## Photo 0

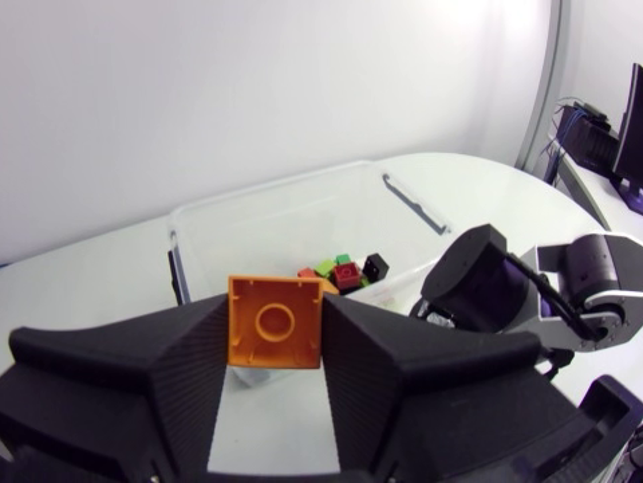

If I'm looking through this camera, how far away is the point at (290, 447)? The point at (290, 447) lies at roughly 293 mm from the camera.
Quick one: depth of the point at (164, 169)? In this image, the depth of the point at (164, 169) is roughly 516 mm.
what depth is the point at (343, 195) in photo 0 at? From the look of it, the point at (343, 195) in photo 0 is 411 mm from the camera.
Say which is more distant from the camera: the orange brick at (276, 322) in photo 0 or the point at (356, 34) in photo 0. Comparing the point at (356, 34) in photo 0 and the orange brick at (276, 322) in photo 0, the more distant object is the point at (356, 34) in photo 0.
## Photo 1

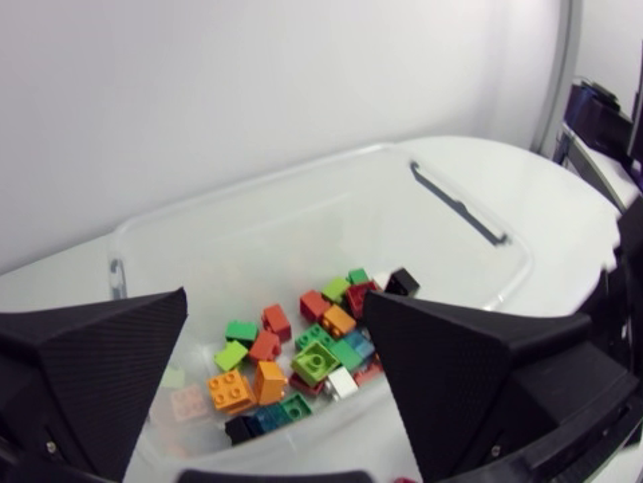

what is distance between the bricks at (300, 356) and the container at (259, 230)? Between the bricks at (300, 356) and the container at (259, 230), the distance is 124 mm.
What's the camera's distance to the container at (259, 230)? From the look of it, the container at (259, 230) is 262 mm from the camera.
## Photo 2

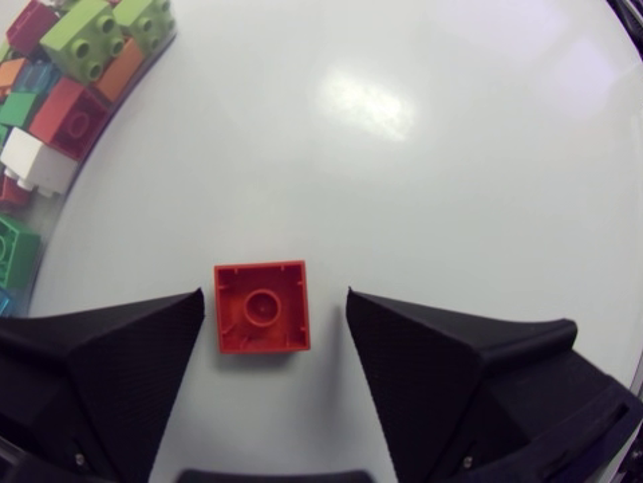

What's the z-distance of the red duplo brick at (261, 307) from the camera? Seen from the camera, the red duplo brick at (261, 307) lies at a depth of 107 mm.
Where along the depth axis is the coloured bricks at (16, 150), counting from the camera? The camera sees the coloured bricks at (16, 150) at a depth of 81 mm.
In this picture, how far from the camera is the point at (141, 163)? Looking through the camera, the point at (141, 163) is about 122 mm away.
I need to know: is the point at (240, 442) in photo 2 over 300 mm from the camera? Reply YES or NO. NO.
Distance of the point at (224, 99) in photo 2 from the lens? The point at (224, 99) in photo 2 is at a depth of 129 mm.
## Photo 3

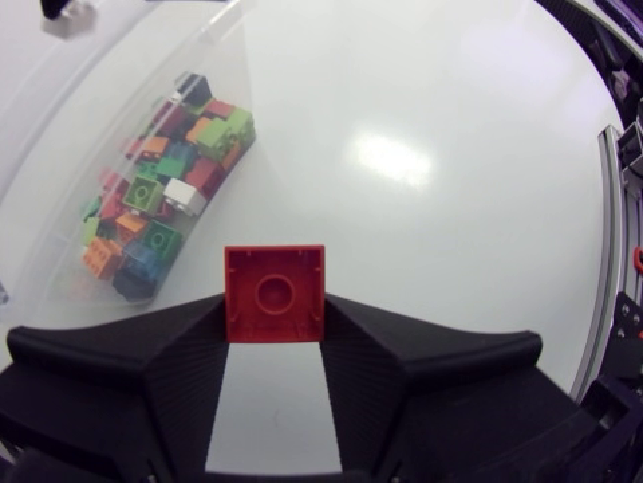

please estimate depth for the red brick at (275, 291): The camera is separated from the red brick at (275, 291) by 100 mm.
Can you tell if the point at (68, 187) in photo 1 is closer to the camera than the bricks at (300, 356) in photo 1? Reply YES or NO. NO.
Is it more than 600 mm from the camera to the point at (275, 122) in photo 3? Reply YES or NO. NO.
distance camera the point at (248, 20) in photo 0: Relative to the camera, the point at (248, 20) in photo 0 sits at a depth of 411 mm.
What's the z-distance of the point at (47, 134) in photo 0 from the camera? The image puts the point at (47, 134) in photo 0 at a depth of 338 mm.
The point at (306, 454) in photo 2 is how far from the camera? Measured from the camera, the point at (306, 454) in photo 2 is 118 mm away.
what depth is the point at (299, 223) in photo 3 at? Along the camera's viewing axis, the point at (299, 223) in photo 3 is 291 mm out.
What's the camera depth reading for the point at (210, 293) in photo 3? Along the camera's viewing axis, the point at (210, 293) in photo 3 is 272 mm out.
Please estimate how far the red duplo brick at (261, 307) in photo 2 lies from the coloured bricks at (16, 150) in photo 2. In the real scene, the red duplo brick at (261, 307) in photo 2 and the coloured bricks at (16, 150) in photo 2 are separated by 135 mm, point to point.
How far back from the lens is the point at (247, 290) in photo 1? The distance between the lens and the point at (247, 290) in photo 1 is 294 mm.
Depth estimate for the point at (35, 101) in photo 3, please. From the lens, the point at (35, 101) in photo 3 is about 162 mm away.
